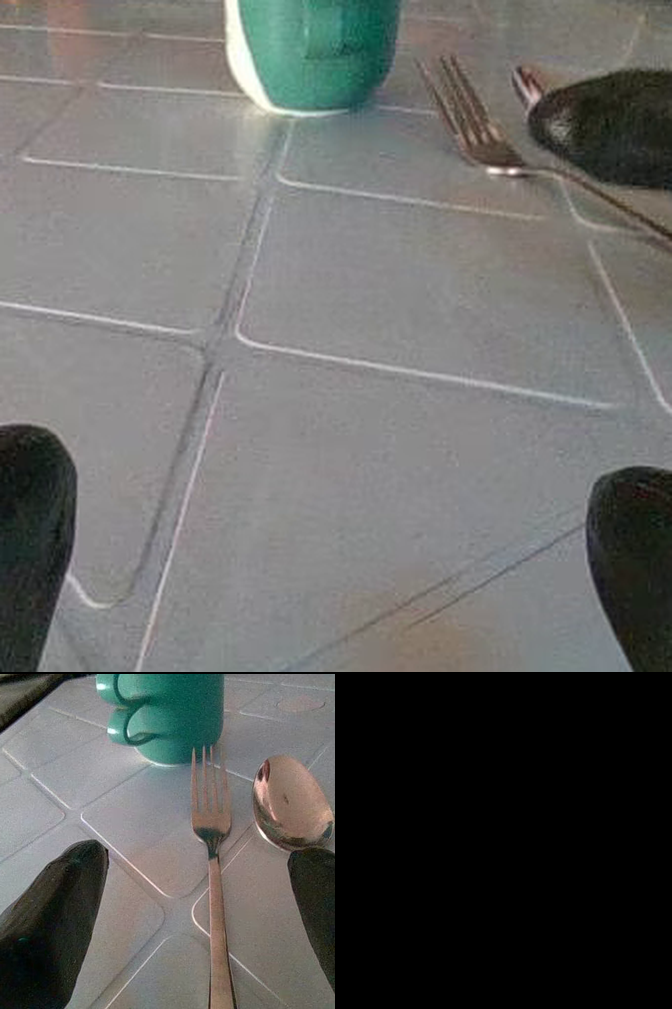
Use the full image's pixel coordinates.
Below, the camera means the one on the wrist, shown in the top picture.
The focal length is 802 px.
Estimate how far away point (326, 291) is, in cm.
23.1
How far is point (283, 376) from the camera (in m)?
0.20
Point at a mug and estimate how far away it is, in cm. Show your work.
Location: (312, 30)
Opposite edges: (226, 38), (396, 38)
Apparent size = 396 - 226 = 170 px
True size ≈ 7.3 cm
Depth = focal length · true size / apparent size = 802 · 7.3 / 170 = 34.4 cm
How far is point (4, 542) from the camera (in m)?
0.08
